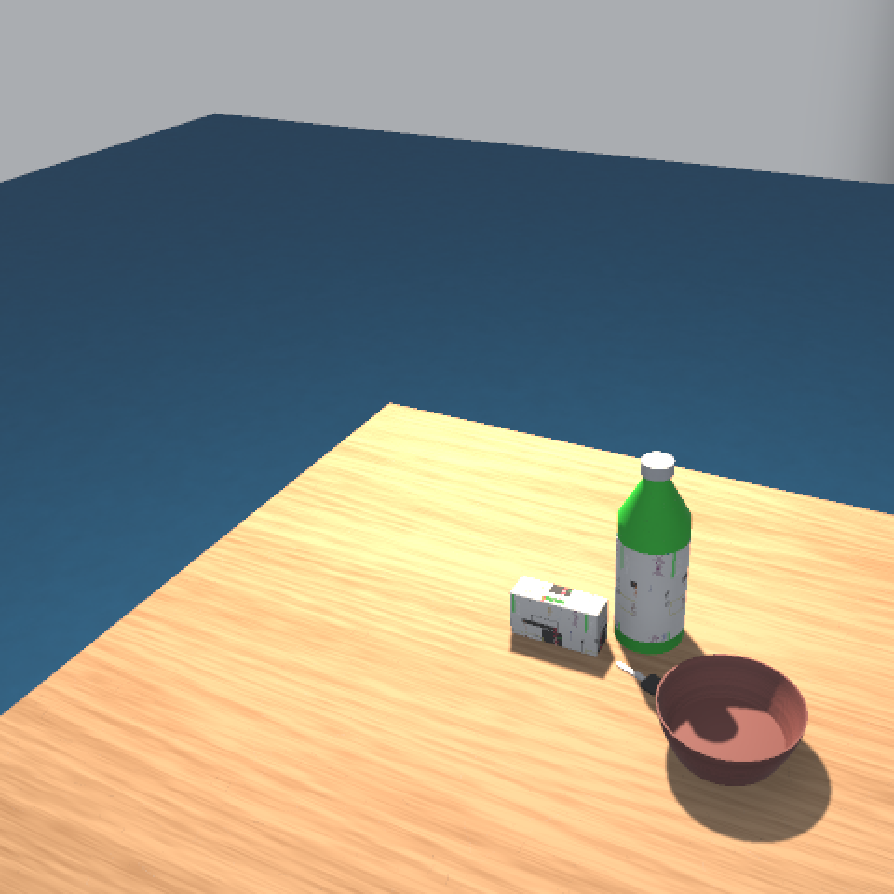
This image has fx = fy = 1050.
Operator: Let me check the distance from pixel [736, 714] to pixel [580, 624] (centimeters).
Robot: Roughly 16.5 cm.
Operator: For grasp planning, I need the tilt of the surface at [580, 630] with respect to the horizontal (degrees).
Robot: Roughly 90 deg.
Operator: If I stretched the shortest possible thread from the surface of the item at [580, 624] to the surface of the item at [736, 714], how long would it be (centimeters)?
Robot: Roughly 9.2 cm.
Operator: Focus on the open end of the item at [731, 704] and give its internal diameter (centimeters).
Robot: Roughly 12.3 cm.
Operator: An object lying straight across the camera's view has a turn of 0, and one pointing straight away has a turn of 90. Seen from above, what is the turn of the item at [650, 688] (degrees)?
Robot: Roughly 49 deg.
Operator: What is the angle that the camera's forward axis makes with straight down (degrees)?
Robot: Roughly 60 deg.
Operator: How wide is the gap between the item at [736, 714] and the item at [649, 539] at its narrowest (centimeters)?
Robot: Roughly 6.1 cm.
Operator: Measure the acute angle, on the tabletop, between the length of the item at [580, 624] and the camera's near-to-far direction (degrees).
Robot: Roughly 60 deg.
